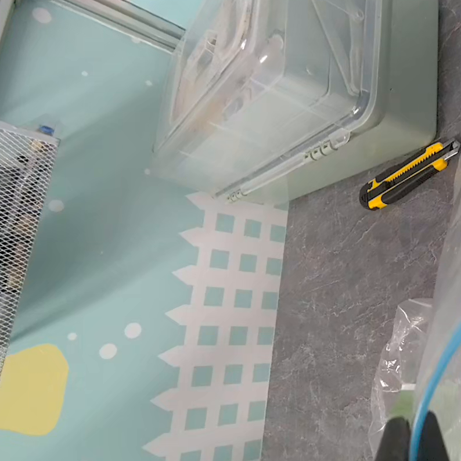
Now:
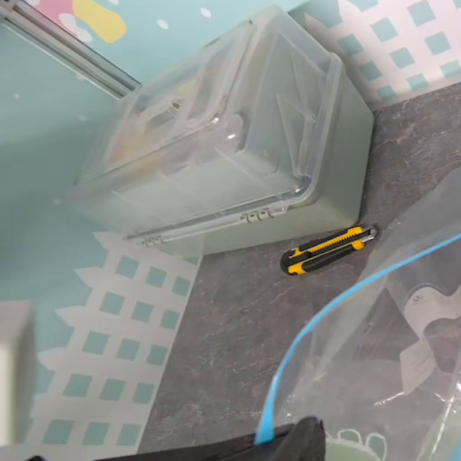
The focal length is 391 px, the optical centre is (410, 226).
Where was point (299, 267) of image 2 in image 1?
[379, 201]
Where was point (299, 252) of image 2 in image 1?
[377, 183]
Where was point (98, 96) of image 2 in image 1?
[156, 56]
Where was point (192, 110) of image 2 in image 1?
[225, 39]
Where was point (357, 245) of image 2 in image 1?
[439, 165]
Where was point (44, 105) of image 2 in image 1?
[111, 77]
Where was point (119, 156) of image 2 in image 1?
[178, 114]
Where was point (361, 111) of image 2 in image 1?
out of view
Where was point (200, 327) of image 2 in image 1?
[298, 272]
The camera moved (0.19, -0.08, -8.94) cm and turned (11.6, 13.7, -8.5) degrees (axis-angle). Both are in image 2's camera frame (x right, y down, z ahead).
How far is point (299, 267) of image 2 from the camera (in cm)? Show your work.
Same point in image 1: (379, 201)
Lens distortion: small
Without the rotation = (379, 201) rotated by (-11.6, -13.7, 8.5) degrees = (279, 270)
Parallax in x = 279 - 299 = -20 px
Pixels from centre = 279 - 410 = -131 px
Depth = (focal length * move right - pixels from centre * move ahead) / parallax = (391 * 0.19 - (-131) * (-8.94)) / (-20) = (74.29 - 1171.14) / (-20) = -1096.85 / (-20) = 54.8 cm
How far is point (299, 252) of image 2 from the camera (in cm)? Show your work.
Same point in image 1: (377, 183)
Lens distortion: small
Without the rotation = (377, 183) rotated by (-11.6, -13.7, 8.5) degrees = (280, 251)
Parallax in x = 280 - 299 = -19 px
Pixels from centre = 280 - 410 = -130 px
Depth = (focal length * move right - pixels from centre * move ahead) / parallax = (391 * 0.19 - (-130) * (-8.94)) / (-19) = (74.29 - 1162.2) / (-19) = -1087.91 / (-19) = 57.3 cm
